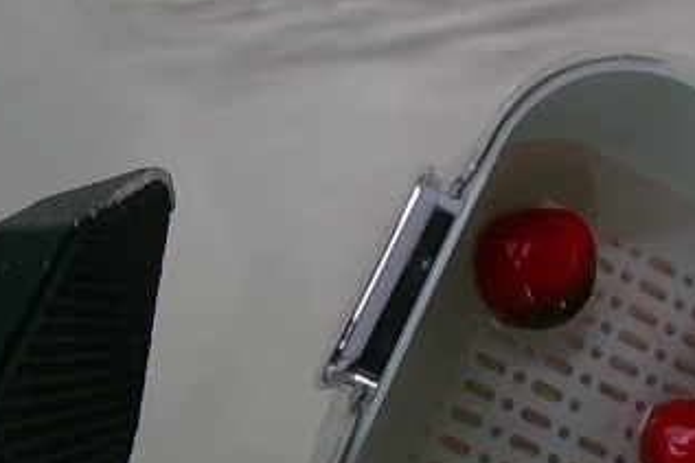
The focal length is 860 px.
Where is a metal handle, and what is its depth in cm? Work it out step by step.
Location: (373, 330)
Opposite edges: (346, 386), (442, 194)
Size in pixels = sqrt((442 - 346)**2 + (386 - 194)**2) = 215 px
Physical size ~ 4.5 cm
Distance = focal length * physical size / size in pixels = 860 * 4.5 / 215 = 18.0 cm
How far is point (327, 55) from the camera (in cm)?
26.4
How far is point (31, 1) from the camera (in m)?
0.253
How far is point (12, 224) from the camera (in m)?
0.075
